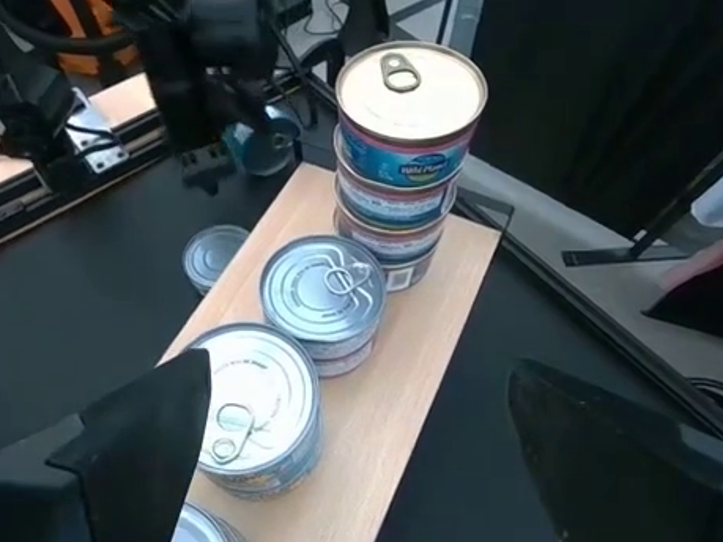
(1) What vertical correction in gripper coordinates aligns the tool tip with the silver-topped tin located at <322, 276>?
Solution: 6.3 centimeters down
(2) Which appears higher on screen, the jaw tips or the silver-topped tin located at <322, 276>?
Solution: The silver-topped tin located at <322, 276>
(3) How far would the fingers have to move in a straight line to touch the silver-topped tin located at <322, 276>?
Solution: Roughly 24.3 centimeters
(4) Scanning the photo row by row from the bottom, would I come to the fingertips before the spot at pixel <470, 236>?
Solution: Yes
